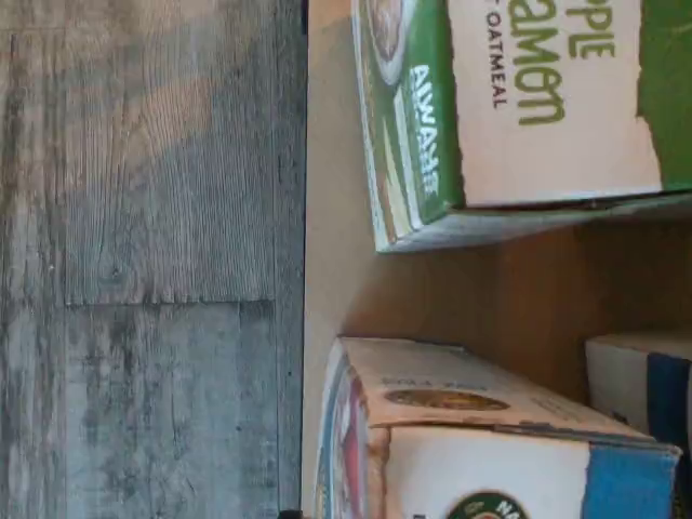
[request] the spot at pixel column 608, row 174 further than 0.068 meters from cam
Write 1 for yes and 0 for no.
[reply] 1
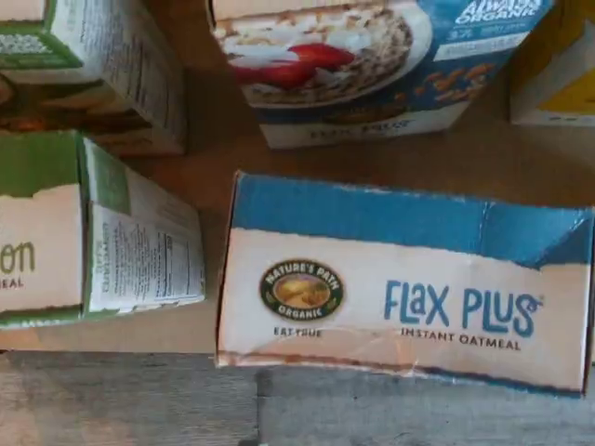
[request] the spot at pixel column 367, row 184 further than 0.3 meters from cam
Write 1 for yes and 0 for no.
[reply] 1
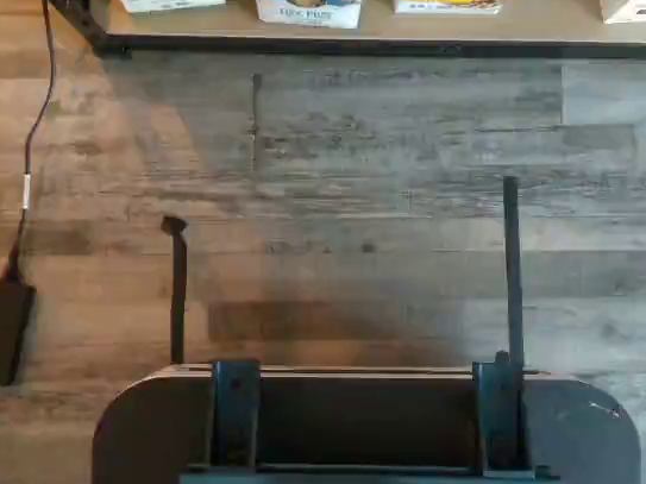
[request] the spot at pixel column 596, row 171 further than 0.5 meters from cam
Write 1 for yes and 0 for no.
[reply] 1
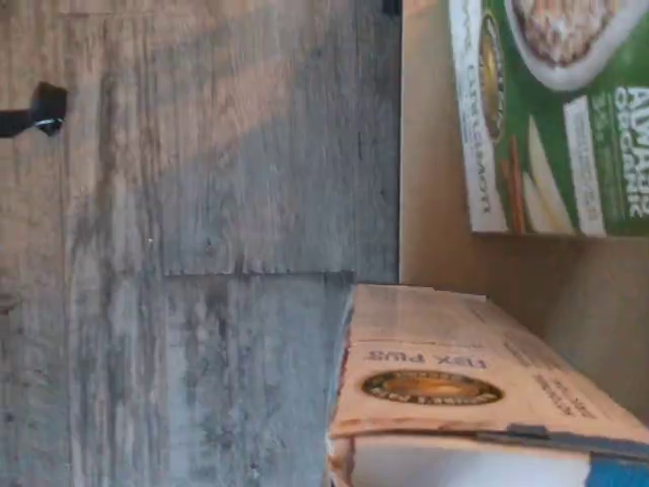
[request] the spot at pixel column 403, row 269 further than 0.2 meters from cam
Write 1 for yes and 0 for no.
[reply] 1
